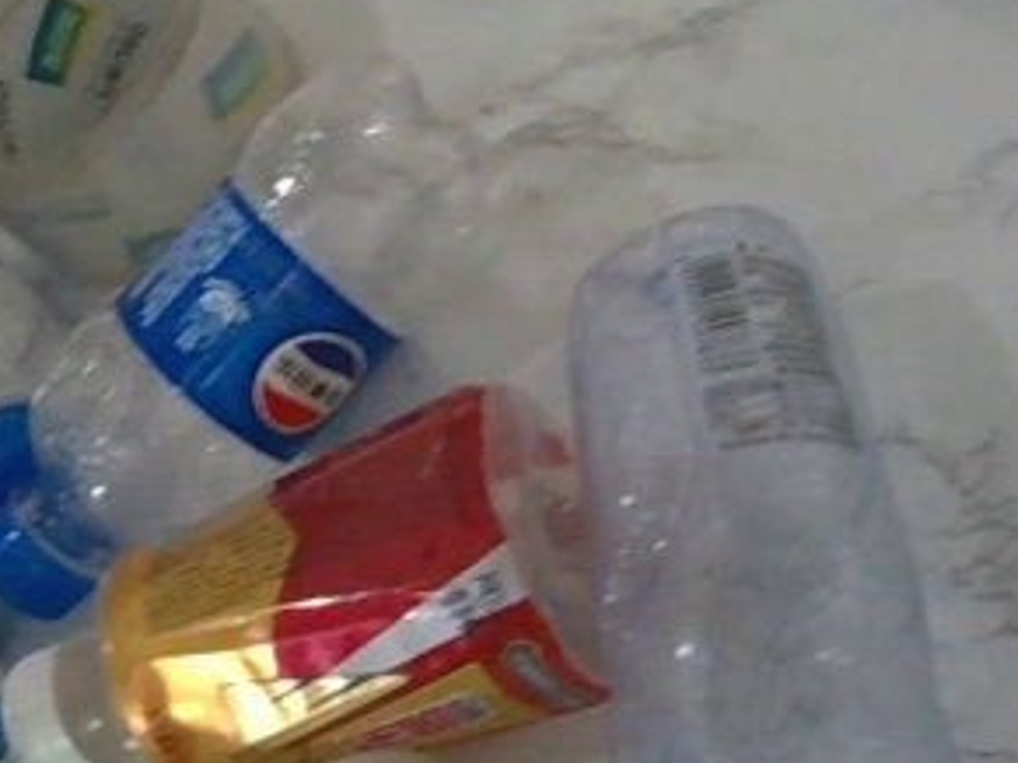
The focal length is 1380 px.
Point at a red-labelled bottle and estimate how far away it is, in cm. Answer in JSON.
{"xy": [327, 589], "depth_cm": 25.0}
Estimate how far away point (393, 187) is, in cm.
30.5
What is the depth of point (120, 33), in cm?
43.4
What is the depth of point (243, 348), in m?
0.30
